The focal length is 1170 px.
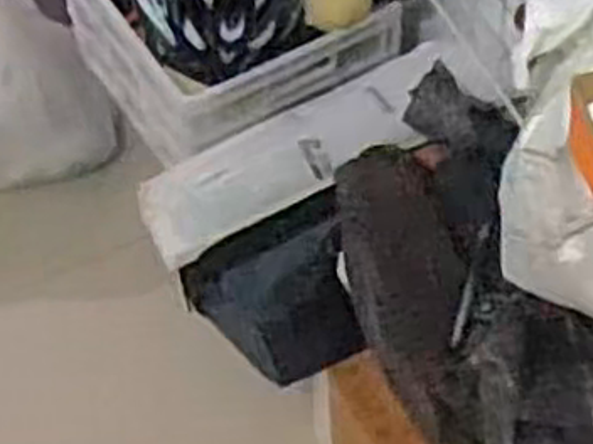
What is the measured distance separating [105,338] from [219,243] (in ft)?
2.019

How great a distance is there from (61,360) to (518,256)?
1135 mm

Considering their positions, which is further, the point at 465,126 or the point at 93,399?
the point at 93,399

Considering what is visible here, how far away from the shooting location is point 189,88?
137.9 centimetres

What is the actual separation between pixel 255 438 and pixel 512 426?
0.923m

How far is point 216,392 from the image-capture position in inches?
72.46

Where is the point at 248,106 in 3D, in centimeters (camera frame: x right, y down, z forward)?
(-5.6, -13.5, 137.5)

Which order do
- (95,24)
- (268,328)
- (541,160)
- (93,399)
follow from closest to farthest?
(541,160) < (268,328) < (95,24) < (93,399)

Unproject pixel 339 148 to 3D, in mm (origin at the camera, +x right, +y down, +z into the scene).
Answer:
(45, -77, 1234)

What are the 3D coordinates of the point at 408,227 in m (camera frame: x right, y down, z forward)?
(0.099, 0.005, 1.030)

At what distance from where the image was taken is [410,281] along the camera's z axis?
1.005 meters

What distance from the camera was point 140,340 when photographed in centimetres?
185.1

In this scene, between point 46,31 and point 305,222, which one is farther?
point 46,31

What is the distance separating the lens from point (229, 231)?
1.284 m

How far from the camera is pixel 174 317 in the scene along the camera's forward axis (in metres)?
1.859

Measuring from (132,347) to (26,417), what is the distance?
191 millimetres

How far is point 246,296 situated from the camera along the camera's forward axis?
131.1cm

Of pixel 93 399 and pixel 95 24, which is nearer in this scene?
pixel 95 24

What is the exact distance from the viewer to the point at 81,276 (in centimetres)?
186.7

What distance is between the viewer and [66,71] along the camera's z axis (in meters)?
1.870

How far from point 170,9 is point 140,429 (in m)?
0.746

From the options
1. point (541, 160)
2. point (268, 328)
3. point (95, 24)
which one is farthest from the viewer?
point (95, 24)

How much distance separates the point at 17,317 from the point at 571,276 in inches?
49.33
